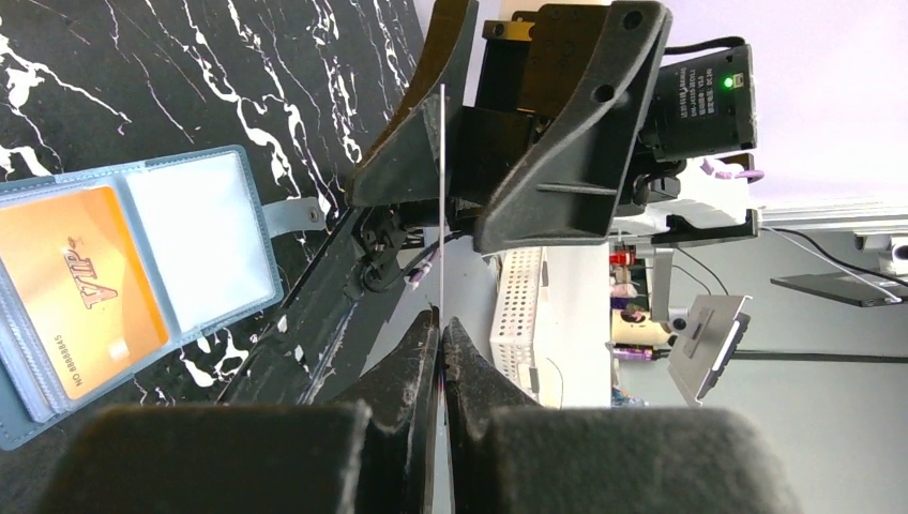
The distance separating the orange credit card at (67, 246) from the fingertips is 173 millimeters.
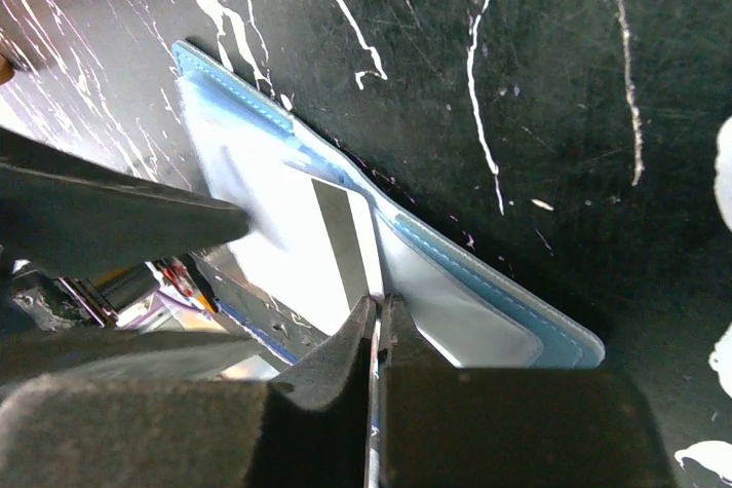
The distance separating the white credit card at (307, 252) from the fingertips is 35 millimeters.
